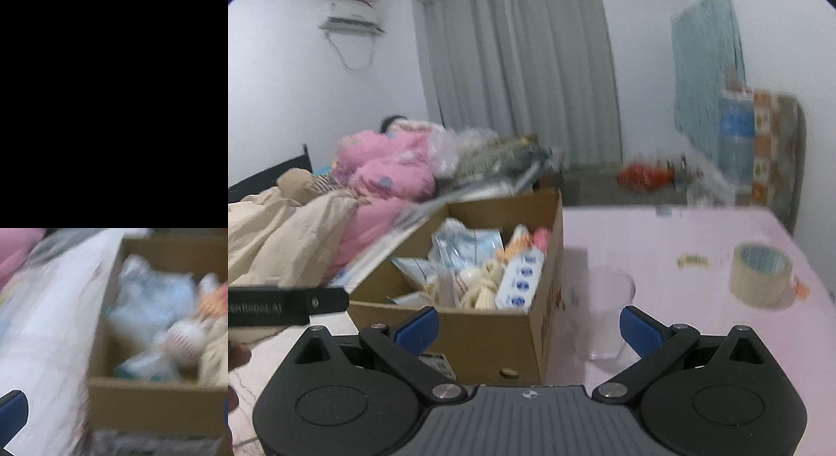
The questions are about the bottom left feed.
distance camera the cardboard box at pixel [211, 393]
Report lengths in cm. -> 20.6 cm
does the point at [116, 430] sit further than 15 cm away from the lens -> Yes
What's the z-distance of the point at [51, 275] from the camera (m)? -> 0.420 m
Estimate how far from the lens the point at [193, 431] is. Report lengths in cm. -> 23.7 cm
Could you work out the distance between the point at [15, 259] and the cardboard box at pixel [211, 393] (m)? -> 0.382 m
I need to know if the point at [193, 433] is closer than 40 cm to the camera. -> Yes
